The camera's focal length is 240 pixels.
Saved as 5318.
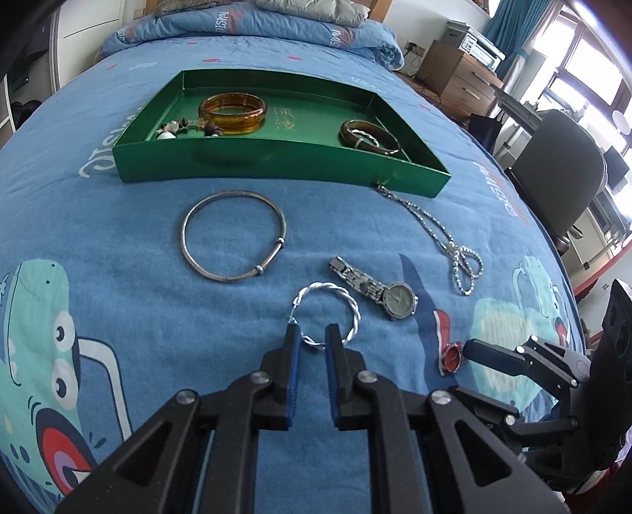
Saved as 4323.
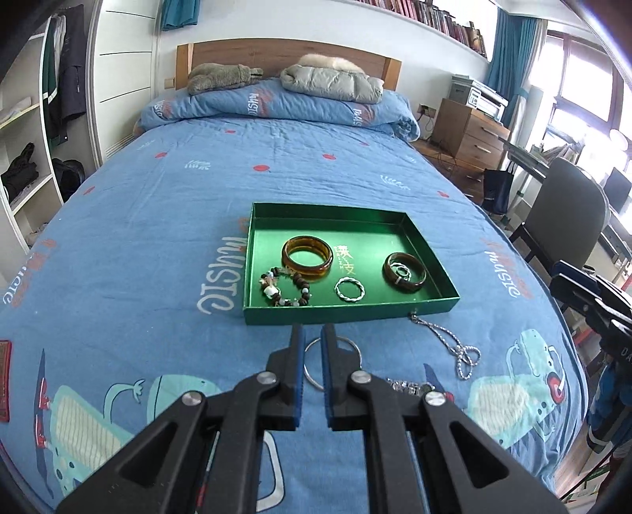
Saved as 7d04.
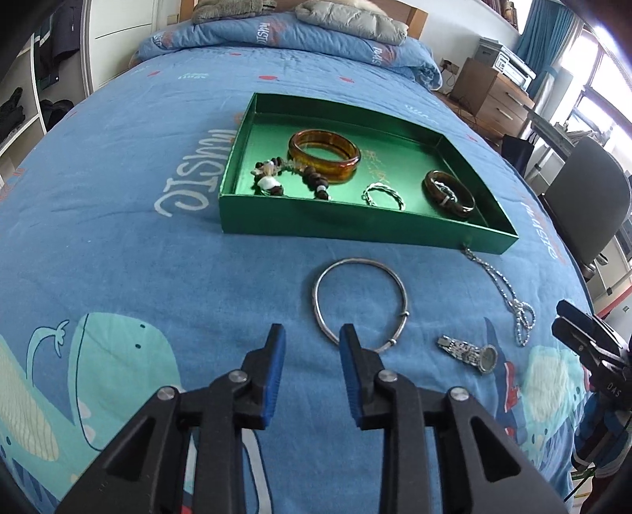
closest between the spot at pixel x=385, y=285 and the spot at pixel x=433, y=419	The spot at pixel x=433, y=419
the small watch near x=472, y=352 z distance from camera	14.9cm
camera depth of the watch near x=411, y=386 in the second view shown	24.3cm
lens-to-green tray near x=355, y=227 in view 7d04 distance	17.2cm
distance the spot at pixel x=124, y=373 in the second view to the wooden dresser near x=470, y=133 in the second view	203.4cm
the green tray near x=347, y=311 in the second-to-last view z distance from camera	27.8cm
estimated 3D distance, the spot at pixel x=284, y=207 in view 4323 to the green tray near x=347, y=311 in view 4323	22.5cm
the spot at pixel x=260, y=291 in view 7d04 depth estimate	15.0cm
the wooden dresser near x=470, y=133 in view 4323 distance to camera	126.9cm
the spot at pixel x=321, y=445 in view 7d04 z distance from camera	11.1cm
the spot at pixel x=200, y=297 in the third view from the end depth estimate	12.3cm
